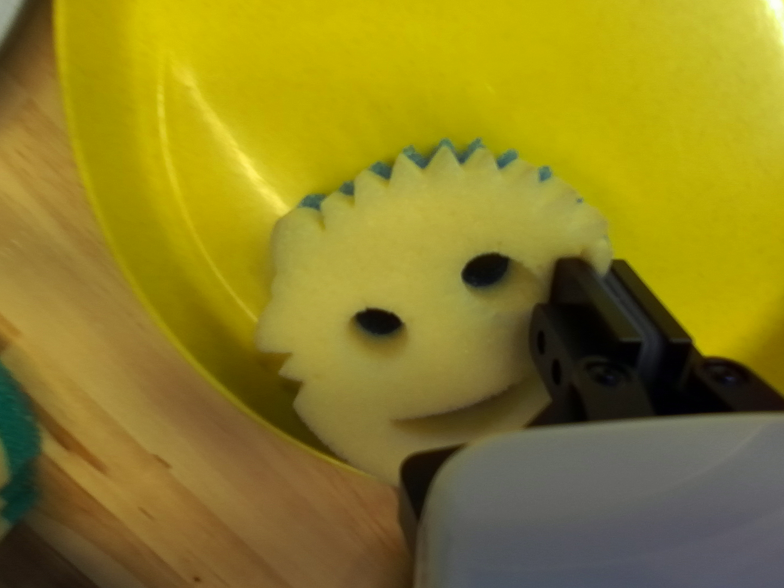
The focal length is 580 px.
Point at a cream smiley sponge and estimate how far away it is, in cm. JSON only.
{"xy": [417, 253], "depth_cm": 15.4}
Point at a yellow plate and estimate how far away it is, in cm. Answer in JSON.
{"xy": [690, 105], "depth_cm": 17.2}
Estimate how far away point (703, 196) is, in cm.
18.0
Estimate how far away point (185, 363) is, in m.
0.219
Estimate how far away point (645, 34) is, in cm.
16.7
